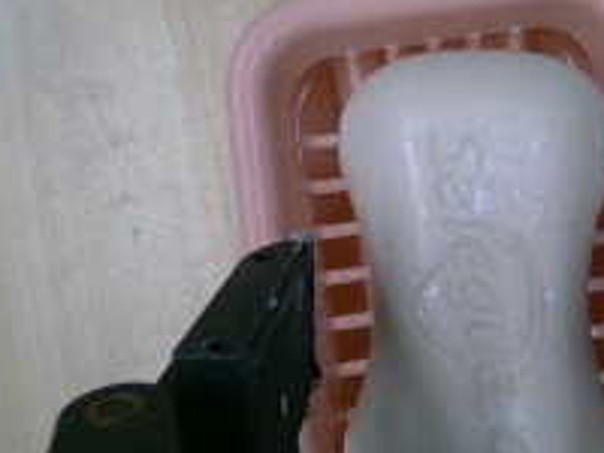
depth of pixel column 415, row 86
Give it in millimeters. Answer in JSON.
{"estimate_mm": 116}
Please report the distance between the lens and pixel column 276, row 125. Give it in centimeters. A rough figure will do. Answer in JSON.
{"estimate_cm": 13}
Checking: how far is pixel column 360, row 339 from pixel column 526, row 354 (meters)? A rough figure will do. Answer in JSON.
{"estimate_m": 0.04}
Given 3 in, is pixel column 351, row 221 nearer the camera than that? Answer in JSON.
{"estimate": false}
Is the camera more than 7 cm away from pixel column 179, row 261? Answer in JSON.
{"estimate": true}
